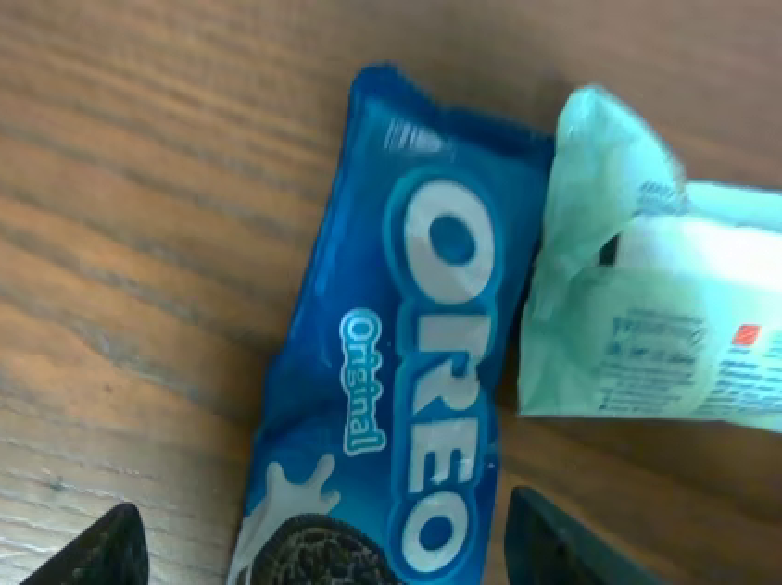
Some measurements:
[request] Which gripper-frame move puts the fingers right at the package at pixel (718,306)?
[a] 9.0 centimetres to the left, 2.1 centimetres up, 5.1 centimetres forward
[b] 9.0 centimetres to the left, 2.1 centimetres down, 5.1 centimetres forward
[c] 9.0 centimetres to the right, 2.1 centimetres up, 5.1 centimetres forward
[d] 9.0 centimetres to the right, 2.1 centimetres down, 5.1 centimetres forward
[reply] [c] 9.0 centimetres to the right, 2.1 centimetres up, 5.1 centimetres forward
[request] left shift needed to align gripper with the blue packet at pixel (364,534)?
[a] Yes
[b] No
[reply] [b] No
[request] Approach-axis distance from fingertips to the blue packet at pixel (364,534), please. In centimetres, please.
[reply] 1.7 centimetres.
